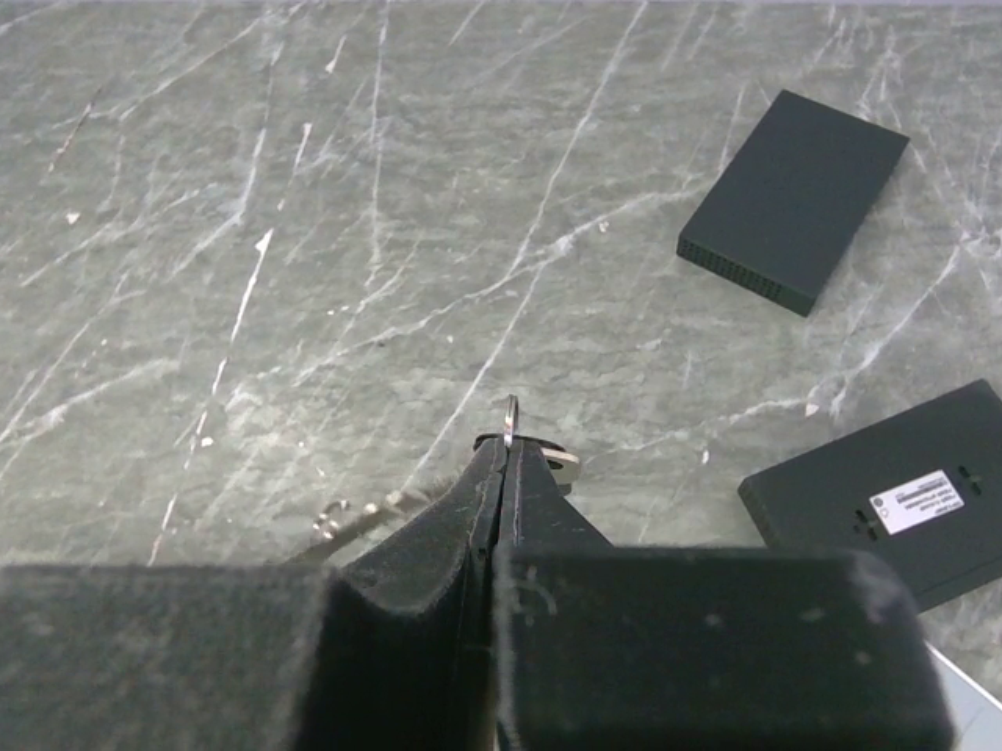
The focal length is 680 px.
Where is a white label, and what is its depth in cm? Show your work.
Position in the image: (910, 504)
Opposite edges: (879, 516), (952, 487)
Apparent size = sqrt((952 - 879)**2 + (516 - 487)**2) = 79 px
Real size ~ 4.5 cm
Depth = focal length * real size / apparent size = 680 * 4.5 / 79 = 38.7 cm
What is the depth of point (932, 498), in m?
0.373
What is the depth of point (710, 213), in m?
0.471
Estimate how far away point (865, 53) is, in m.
0.555
